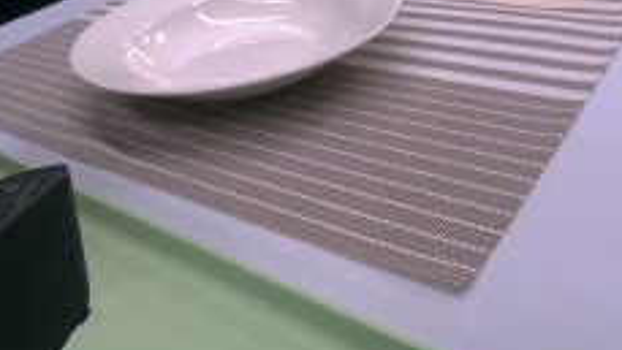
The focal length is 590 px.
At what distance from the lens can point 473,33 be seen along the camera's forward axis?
15.44 inches

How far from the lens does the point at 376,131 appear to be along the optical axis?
0.311 meters

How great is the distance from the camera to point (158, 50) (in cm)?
41.4

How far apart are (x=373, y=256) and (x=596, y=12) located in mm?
271

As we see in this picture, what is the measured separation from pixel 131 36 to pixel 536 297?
0.317 meters

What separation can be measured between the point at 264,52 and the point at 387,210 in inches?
7.26

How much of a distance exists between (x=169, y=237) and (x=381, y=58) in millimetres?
200

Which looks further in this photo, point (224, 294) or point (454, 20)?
point (454, 20)

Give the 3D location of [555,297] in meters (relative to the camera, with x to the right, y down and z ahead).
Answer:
(0.087, 0.044, 0.205)

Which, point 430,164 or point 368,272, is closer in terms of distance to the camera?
point 368,272

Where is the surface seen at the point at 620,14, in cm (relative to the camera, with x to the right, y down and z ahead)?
(20.5, -10.6, 38.6)

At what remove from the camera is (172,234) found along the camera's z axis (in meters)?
0.245

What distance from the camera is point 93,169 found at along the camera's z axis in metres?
0.325

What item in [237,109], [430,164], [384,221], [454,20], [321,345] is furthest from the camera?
[454,20]

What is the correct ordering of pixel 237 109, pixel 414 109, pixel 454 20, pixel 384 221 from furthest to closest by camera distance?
pixel 454 20, pixel 237 109, pixel 414 109, pixel 384 221

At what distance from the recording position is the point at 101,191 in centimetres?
30.6

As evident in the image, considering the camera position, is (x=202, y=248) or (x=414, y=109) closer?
(x=202, y=248)

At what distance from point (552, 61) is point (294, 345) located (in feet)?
0.802

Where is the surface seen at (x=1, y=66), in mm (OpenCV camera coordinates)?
(-241, -84, 471)

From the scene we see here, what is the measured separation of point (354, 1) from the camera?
0.396 meters

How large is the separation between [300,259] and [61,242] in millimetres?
172

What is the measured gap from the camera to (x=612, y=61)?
338 mm

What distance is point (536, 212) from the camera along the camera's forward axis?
9.54 inches
